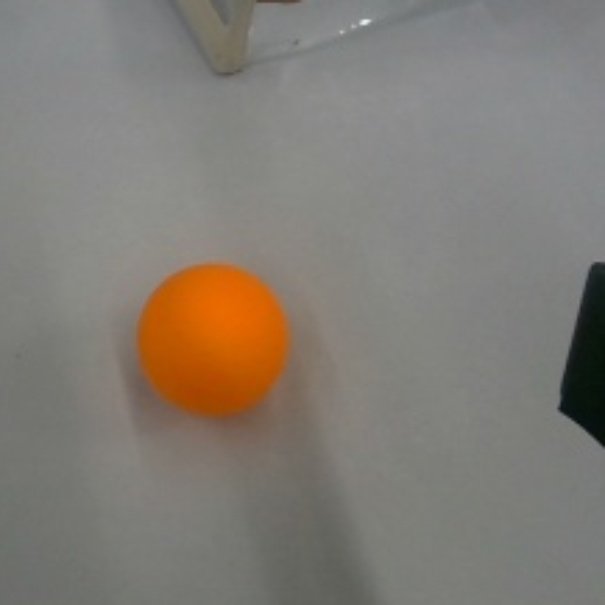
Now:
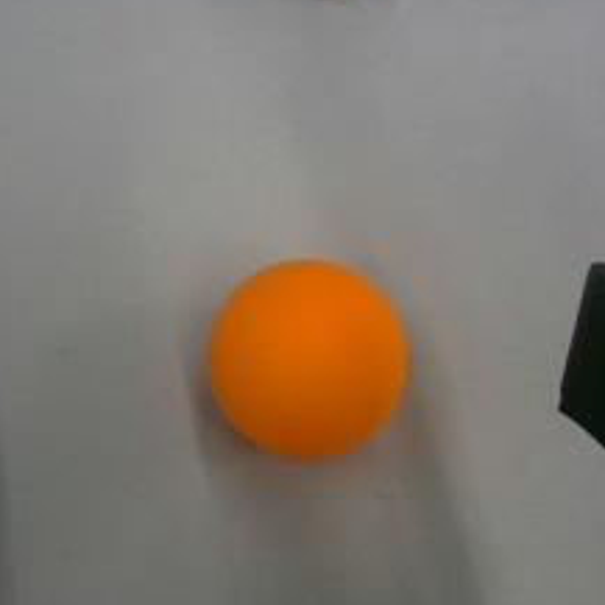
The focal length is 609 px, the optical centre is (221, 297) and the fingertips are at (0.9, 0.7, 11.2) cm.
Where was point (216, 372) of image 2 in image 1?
[147, 359]
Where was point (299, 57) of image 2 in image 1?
[205, 121]
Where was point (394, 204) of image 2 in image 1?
[283, 227]
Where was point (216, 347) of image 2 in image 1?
[144, 337]
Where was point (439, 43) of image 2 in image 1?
[314, 109]
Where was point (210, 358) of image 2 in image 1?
[140, 348]
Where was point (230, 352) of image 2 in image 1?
[154, 334]
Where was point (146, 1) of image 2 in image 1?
[79, 78]
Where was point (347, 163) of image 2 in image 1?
[245, 198]
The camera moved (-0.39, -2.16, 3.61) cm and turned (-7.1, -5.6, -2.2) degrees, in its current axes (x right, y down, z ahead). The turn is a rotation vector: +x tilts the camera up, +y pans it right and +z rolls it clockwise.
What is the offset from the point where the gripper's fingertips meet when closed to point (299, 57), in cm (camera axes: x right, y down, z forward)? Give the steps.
Same point in image 1: (205, 121)
Lens distortion: small
Corrected for the turn = (205, 121) rotated by (7.1, 5.6, 2.2) degrees = (274, 36)
Disparity in x = 274 - 299 = -25 px
Pixels from centre = 274 - 221 = 53 px
Depth = (focal length × move right - pixels from centre × move ahead) / disparity = (609 × (-0.39) - 53 × 3.61) / (-25) = (-237.51 - 191.33) / (-25) = -428.84 / (-25) = 17.2 cm
Right of the camera = (x - centre x) × depth / focal length = (299 - 221) × 17.2 / 609 = 2.2 cm
Down from the camera = (y - centre y) × depth / focal length = (57 - 297) × 17.2 / 609 = -6.8 cm
From the fingertips = (right, down, depth) - fingertips = (2.2, -6.8, 17.2) - (0.9, 0.7, 11.2) = (1.3, -7.5, 6.0) cm
Between the fingers? no
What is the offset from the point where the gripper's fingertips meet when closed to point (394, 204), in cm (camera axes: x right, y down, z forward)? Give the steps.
Same point in image 1: (283, 227)
Lens distortion: small
Corrected for the turn = (283, 227) rotated by (7.1, 5.6, 2.2) degrees = (350, 151)
Disparity in y = 151 - 204 = -53 px
Pixels from centre = 151 - 297 = -146 px
Depth = (focal length × move down - pixels from centre × move ahead) / disparity = (609 × (-2.16) - (-146) × 3.61) / (-53) = (-1315.44 - (-527.06)) / (-53) = -788.38 / (-53) = 14.9 cm
Right of the camera = (x - centre x) × depth / focal length = (394 - 221) × 14.9 / 609 = 4.2 cm
Down from the camera = (y - centre y) × depth / focal length = (204 - 297) × 14.9 / 609 = -2.3 cm
From the fingertips = (right, down, depth) - fingertips = (4.2, -2.3, 14.9) - (0.9, 0.7, 11.2) = (3.3, -3.0, 3.7) cm
Between the fingers? no
